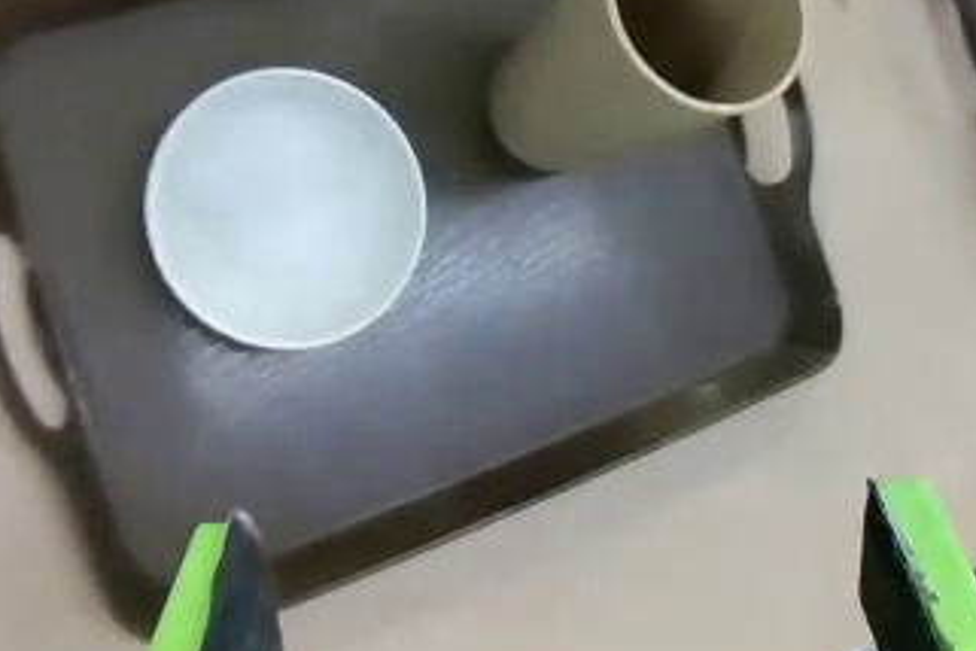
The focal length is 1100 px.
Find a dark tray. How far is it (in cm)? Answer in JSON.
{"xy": [609, 327], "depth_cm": 54.1}
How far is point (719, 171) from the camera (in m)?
0.589
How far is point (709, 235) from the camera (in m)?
0.579
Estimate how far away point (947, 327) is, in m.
0.646
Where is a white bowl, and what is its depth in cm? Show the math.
Location: (290, 205)
Edges: (285, 68), (285, 351)
Span in pixels = 351 - 68 = 283 px
Real span ≈ 11.8 cm
Depth = focal length · real span / span in pixels = 1100 · 11.8 / 283 = 45.9 cm
